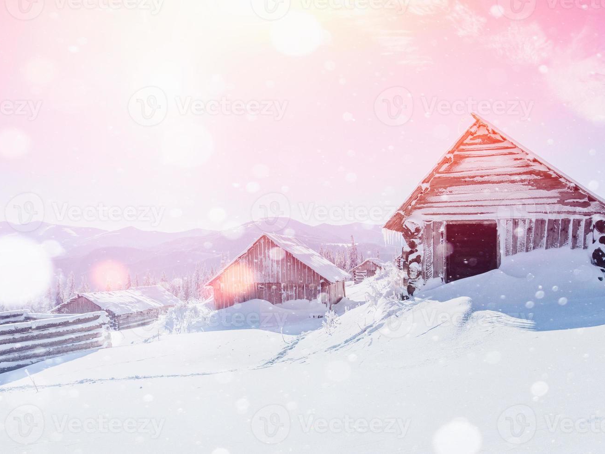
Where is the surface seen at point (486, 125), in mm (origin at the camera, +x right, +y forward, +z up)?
(4959, 10785, 2757)

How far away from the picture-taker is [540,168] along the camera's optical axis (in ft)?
33.7

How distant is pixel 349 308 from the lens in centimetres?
2244

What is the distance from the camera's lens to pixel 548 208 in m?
10.1

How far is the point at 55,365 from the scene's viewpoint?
9983mm

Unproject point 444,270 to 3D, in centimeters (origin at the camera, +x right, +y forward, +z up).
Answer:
(385, 1073, -121)

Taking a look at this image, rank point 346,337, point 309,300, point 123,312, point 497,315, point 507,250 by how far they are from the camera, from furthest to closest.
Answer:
point 123,312, point 309,300, point 507,250, point 346,337, point 497,315

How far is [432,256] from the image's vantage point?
429 inches

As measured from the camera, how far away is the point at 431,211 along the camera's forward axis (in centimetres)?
1089

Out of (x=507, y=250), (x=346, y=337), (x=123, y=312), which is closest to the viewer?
(x=346, y=337)

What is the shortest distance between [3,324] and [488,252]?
15.9 meters

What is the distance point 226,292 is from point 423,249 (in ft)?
52.7

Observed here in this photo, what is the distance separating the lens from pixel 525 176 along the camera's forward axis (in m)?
10.4

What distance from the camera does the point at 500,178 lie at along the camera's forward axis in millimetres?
10592

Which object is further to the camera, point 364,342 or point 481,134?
point 481,134

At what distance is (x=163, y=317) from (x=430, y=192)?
1134 inches

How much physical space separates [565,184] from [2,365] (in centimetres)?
1605

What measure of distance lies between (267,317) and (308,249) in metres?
7.20

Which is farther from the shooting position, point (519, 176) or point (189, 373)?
point (519, 176)

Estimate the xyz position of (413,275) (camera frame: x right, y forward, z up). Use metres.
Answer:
(3.06, 10.89, -1.37)

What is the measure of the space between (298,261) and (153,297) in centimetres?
2499

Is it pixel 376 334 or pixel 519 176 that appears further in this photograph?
pixel 519 176

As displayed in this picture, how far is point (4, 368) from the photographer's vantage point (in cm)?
1002
